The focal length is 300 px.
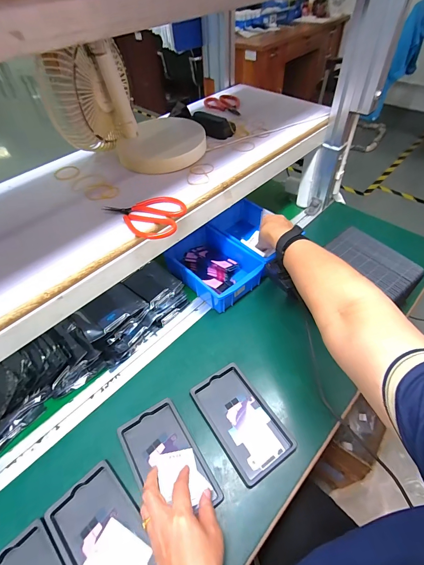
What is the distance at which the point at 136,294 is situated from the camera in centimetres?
56.3

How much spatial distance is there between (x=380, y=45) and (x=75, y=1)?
0.53m

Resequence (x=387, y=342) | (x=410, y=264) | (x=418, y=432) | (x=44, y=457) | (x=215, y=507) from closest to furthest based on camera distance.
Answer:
(x=418, y=432)
(x=387, y=342)
(x=215, y=507)
(x=44, y=457)
(x=410, y=264)

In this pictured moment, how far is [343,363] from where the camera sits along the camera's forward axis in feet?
1.17

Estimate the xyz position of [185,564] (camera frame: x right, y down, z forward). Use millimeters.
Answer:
(-28, 292, 306)

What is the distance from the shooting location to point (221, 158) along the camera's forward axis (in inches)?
21.35

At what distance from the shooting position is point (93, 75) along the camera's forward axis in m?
0.47

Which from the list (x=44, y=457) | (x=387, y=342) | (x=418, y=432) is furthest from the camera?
(x=44, y=457)

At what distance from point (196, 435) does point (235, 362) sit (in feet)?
0.43

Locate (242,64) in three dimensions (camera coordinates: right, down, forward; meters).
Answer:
(0.208, -1.505, 2.045)

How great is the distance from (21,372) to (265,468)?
40.6 centimetres

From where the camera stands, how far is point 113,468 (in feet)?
1.39

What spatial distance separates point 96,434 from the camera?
1.517 ft

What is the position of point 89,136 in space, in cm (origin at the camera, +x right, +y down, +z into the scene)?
(-20.9, -24.8, 50.3)

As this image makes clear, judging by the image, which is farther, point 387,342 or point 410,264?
point 410,264

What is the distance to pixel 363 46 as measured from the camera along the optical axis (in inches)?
21.02

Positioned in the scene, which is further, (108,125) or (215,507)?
(108,125)

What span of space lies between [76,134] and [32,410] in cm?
46.2

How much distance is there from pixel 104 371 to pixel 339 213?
0.72m

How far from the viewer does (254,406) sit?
47.7cm

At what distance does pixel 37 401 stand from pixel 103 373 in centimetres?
10.9

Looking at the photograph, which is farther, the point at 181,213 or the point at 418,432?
the point at 181,213

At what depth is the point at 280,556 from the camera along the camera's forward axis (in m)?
0.48
